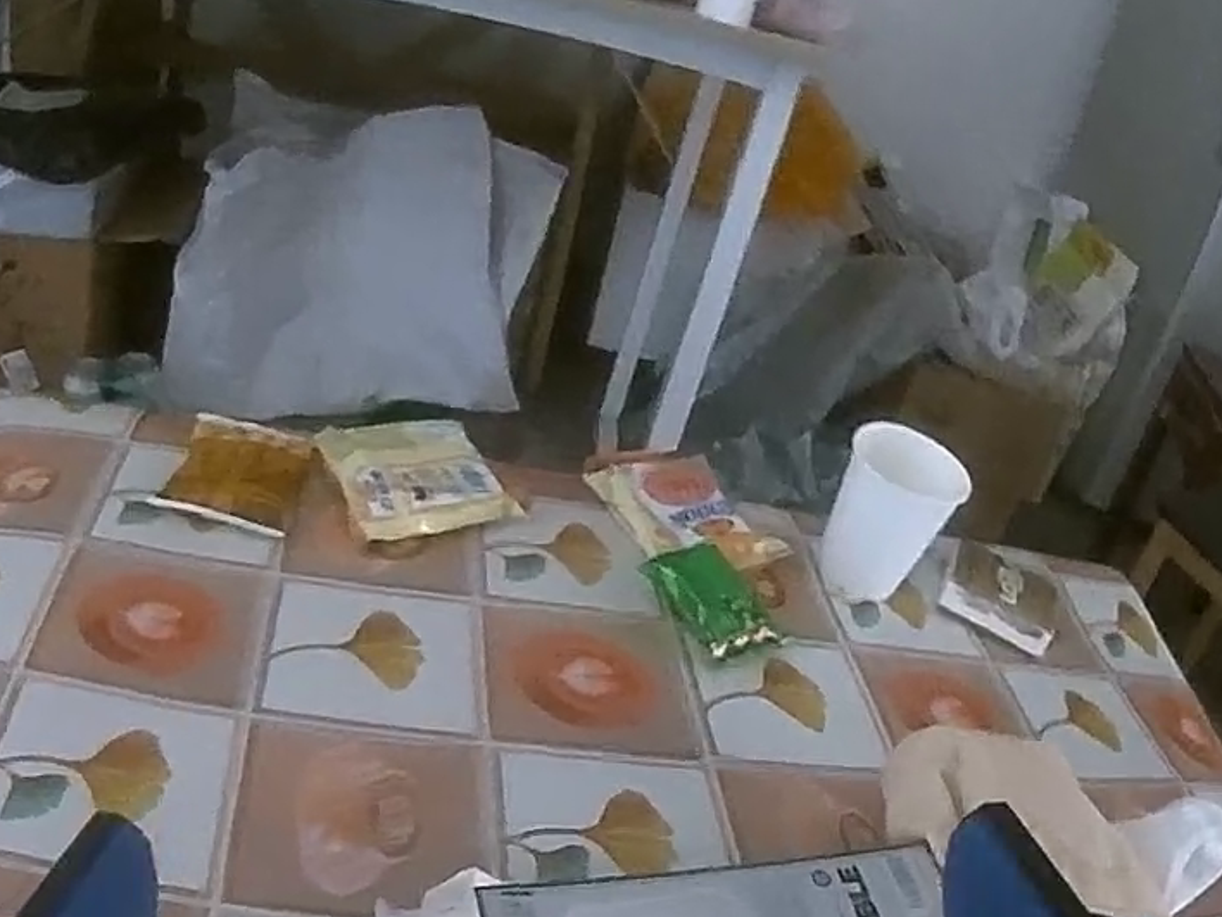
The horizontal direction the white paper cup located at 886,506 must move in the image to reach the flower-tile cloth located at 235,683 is left.
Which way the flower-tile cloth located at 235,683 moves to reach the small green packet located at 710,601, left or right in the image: right.
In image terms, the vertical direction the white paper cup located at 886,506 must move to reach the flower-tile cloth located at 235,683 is down.
